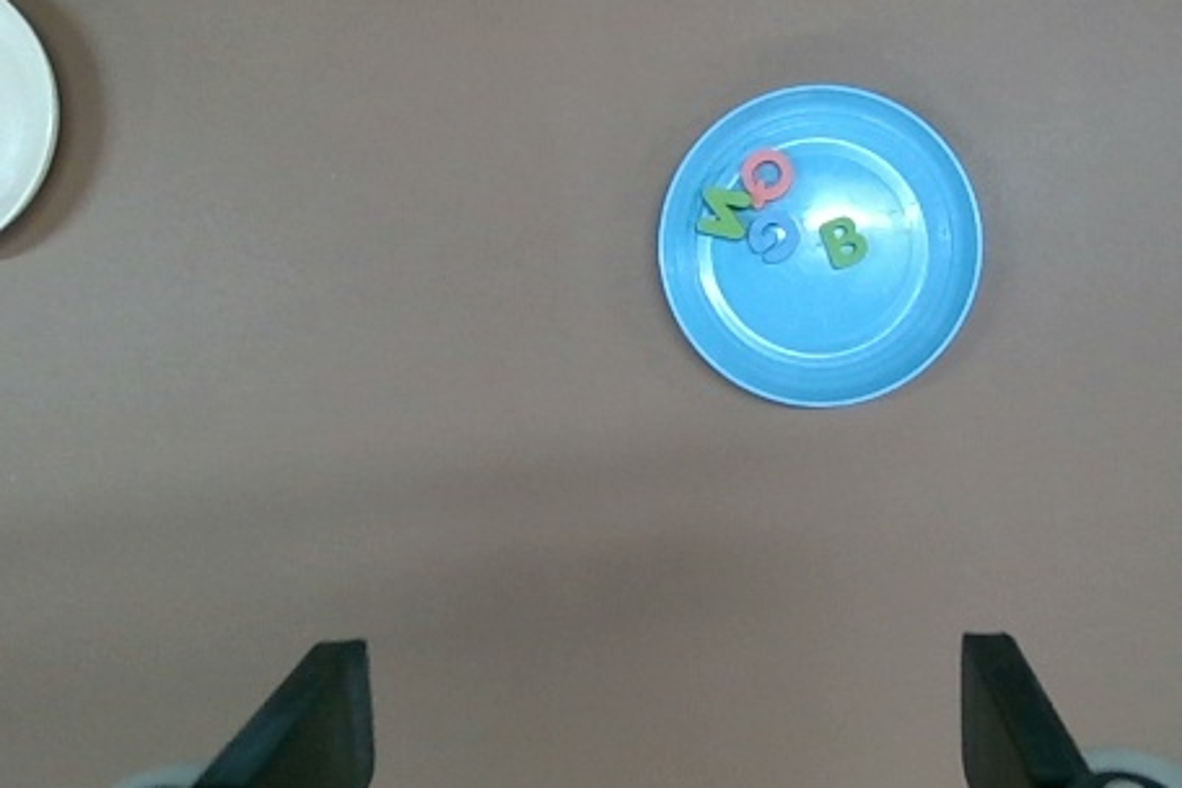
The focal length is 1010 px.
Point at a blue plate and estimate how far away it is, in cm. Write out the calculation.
Pixel: (820, 265)
Opposite edges: (659, 246), (981, 246)
Span in the image = 981 - 659 = 322 px
Actual span ≈ 19.8 cm
Distance from the camera = focal length * actual span / span in the image = 1010 * 19.8 / 322 = 62.1 cm
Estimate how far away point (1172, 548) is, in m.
0.622
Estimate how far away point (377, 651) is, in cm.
65.5
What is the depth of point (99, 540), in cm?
67.0
